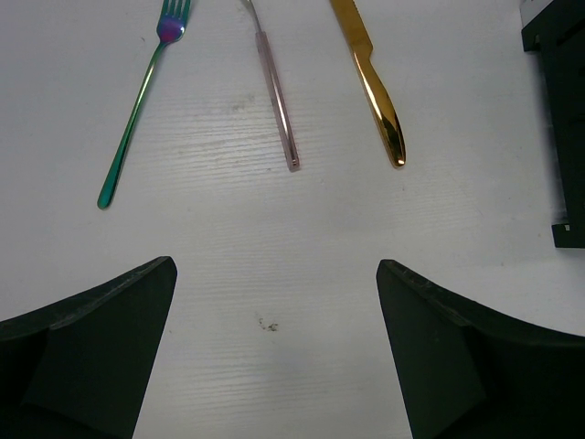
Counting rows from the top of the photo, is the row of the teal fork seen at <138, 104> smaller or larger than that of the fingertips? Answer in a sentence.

The row number is smaller for the teal fork seen at <138, 104>.

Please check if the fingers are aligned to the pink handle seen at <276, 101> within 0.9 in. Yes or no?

no

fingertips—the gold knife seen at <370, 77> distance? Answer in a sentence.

The gold knife seen at <370, 77> lies roughly 21.7 cm from the fingertips.

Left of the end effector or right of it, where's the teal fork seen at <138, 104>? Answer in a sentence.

Relative to my fingers, the teal fork seen at <138, 104> is on my left.

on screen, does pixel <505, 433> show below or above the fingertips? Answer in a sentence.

In the image, pixel <505, 433> is below the fingertips.

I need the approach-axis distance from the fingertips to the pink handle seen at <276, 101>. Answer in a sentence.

The gripper's remaining advance to be level with the pink handle seen at <276, 101> is 18.7 cm.

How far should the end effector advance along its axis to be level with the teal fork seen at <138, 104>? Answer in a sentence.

The forward offset of the teal fork seen at <138, 104> from the gripper's fingertips along the gripper's axis is 18.7 cm.

